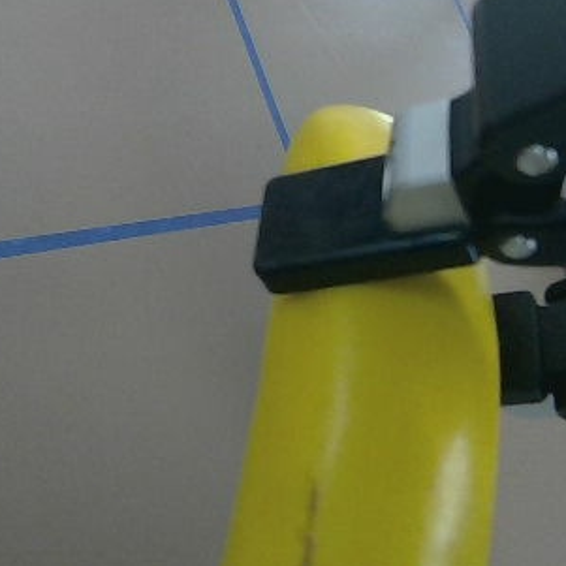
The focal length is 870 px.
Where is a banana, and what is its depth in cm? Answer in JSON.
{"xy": [369, 472], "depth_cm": 15.3}
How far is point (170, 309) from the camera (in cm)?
56.5
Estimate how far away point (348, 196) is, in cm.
16.9
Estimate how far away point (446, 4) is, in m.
1.014
